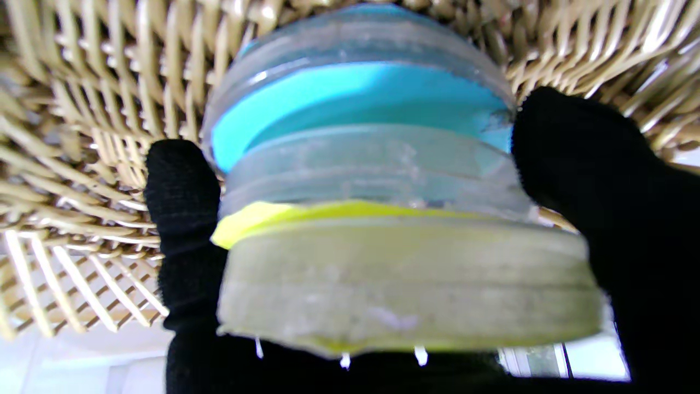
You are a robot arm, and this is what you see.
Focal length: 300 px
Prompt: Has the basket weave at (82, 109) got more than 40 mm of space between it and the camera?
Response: yes

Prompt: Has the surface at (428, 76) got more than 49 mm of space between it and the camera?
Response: yes

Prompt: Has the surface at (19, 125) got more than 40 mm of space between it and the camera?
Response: yes

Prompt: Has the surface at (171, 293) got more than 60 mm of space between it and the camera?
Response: yes

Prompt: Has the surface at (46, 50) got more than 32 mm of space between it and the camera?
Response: yes

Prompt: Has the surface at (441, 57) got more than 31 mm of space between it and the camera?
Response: yes

